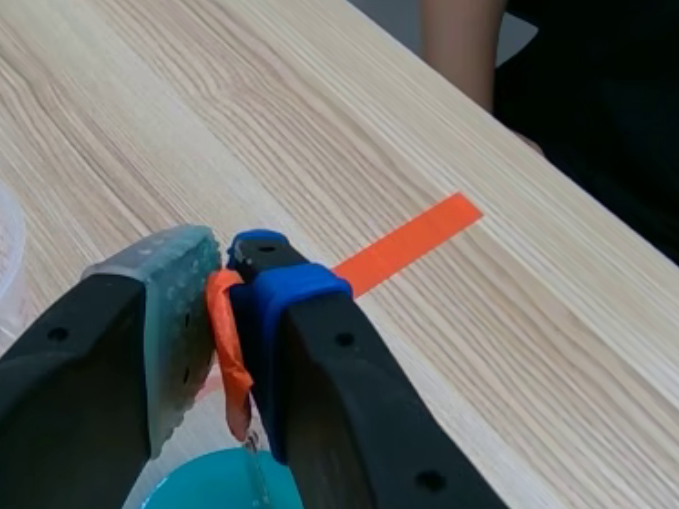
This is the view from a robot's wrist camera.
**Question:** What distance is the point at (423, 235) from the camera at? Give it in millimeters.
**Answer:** 378 mm.

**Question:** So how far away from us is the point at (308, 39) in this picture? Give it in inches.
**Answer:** 18.1 in.

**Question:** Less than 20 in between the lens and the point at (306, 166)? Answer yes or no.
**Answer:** Yes.

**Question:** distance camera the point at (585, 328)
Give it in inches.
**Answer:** 14.2 in.

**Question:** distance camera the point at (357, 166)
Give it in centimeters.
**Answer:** 39.9 cm.

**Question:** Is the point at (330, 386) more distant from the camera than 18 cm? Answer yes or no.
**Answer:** No.

